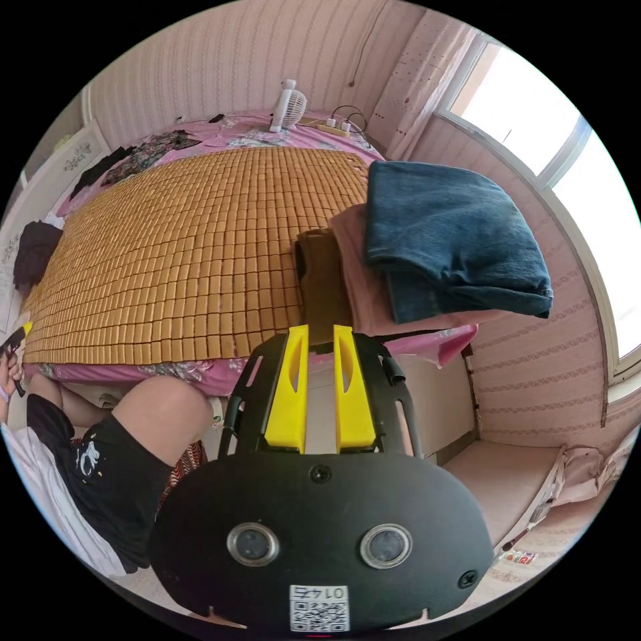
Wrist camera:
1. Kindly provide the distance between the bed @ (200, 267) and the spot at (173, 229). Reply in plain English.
Close to 6.6 inches.
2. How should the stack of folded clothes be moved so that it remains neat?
Support it from underneath and keep it level
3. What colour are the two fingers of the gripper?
Yellow
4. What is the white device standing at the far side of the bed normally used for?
Blowing air to cool people
